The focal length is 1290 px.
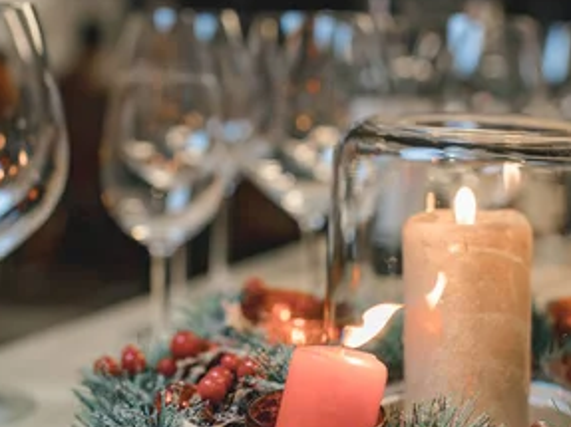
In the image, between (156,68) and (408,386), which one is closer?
(408,386)

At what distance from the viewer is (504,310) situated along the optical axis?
0.60m

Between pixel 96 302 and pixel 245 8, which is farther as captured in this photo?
pixel 245 8

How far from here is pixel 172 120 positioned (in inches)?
35.6

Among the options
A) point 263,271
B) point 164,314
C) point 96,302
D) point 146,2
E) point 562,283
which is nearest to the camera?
point 562,283

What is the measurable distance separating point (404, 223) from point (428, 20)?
0.68m

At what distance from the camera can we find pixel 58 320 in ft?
10.6

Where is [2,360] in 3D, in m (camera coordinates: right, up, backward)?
(-0.20, -0.11, -0.91)

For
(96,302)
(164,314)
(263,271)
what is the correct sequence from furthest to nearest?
1. (96,302)
2. (263,271)
3. (164,314)

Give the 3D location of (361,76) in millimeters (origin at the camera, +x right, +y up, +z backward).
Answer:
(61, 110, -1042)

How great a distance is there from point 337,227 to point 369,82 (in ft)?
1.29

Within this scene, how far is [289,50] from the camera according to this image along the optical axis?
100cm

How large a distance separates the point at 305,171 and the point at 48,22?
198 inches

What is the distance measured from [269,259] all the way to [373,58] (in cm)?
35

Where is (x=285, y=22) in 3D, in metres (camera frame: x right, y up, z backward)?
(0.00, 0.15, -1.02)

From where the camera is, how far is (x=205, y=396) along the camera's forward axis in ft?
1.84

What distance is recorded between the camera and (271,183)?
1.03m

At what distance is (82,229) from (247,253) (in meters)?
0.60

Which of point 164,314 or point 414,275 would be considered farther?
point 164,314

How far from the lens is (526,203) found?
69 centimetres

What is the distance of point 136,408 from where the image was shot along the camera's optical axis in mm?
546

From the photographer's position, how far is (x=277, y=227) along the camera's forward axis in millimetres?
4376

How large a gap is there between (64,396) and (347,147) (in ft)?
0.95
